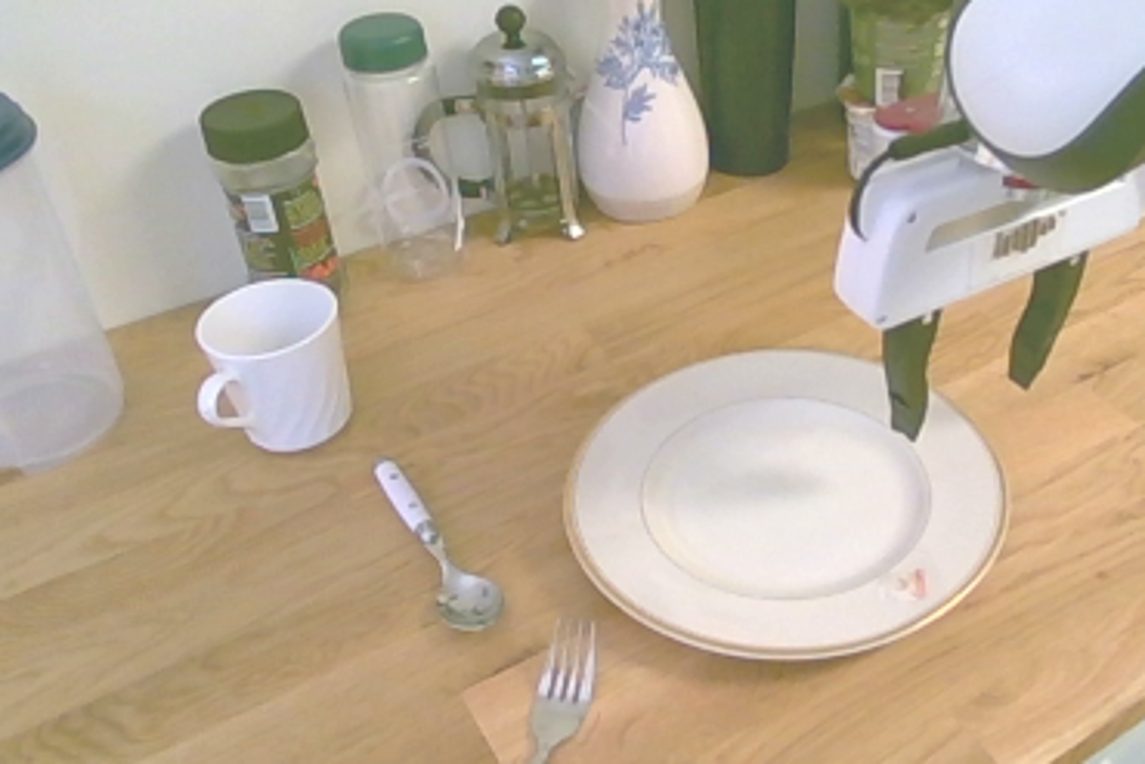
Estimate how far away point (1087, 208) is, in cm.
64.1
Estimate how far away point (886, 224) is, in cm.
56.4
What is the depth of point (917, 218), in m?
0.568
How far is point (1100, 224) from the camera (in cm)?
65.4
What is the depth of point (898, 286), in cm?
58.8
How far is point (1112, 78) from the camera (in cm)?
40.5
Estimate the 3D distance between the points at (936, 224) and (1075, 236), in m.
0.106
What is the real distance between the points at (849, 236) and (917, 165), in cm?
4.7
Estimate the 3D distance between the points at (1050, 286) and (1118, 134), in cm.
27.0
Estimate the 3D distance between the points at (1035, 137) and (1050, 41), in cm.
3.5
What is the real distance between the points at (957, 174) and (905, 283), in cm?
5.7
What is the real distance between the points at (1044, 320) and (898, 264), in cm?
15.1
